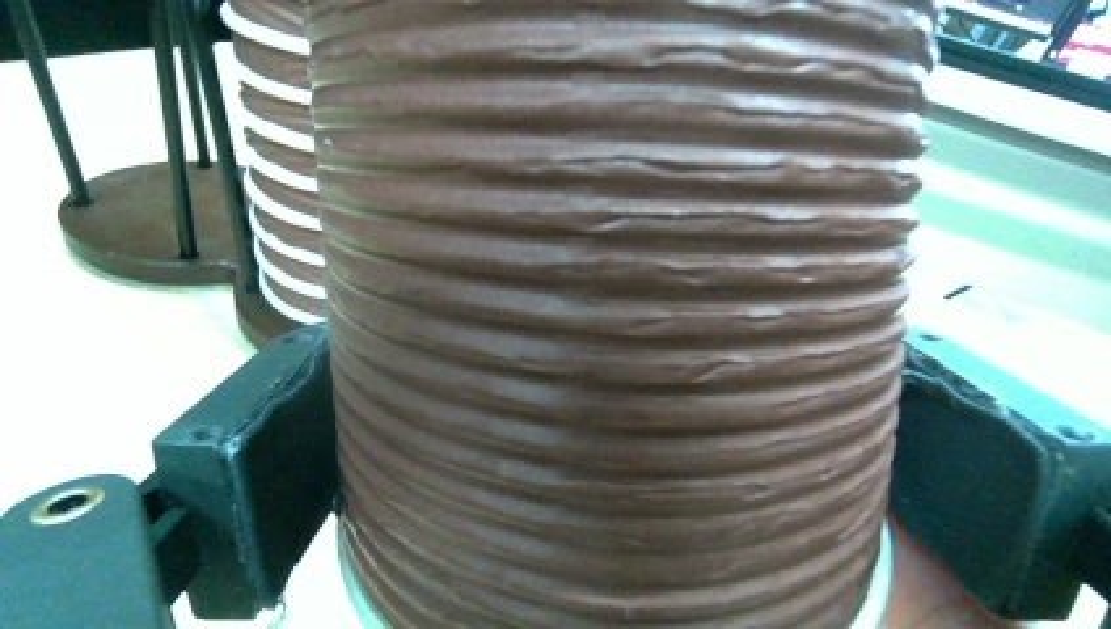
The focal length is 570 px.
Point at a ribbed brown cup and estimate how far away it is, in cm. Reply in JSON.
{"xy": [617, 302], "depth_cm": 5.0}
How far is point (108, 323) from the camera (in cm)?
22.0
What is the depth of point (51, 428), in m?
0.179
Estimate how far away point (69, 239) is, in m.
0.243
